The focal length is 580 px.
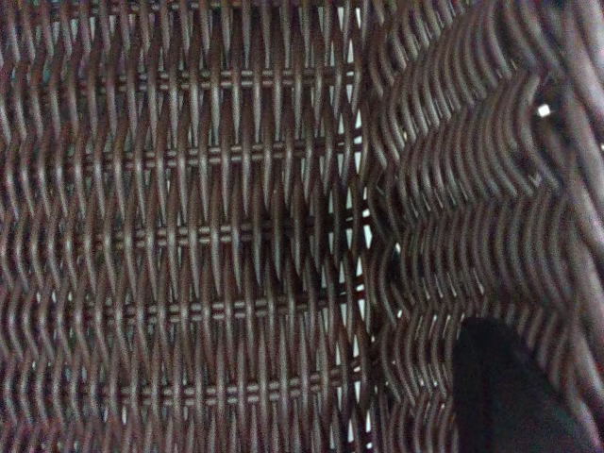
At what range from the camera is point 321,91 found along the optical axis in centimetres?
20.0

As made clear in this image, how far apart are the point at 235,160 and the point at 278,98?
0.026 meters

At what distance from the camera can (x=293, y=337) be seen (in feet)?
0.647

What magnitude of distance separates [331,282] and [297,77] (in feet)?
0.237

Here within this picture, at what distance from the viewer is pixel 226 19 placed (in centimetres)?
20.2

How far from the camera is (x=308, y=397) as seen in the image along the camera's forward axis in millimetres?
193

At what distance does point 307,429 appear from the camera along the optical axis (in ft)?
0.629

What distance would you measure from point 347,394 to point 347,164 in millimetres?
78

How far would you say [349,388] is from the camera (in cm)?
19.4

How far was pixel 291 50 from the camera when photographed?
0.665ft

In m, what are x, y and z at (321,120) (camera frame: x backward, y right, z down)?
(-0.200, 0.005, -0.039)

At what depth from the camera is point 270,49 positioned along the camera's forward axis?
20.2 cm

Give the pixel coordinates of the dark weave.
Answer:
(190, 235)

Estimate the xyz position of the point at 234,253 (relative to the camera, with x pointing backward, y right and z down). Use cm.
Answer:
(-19.7, -2.5, 0.7)
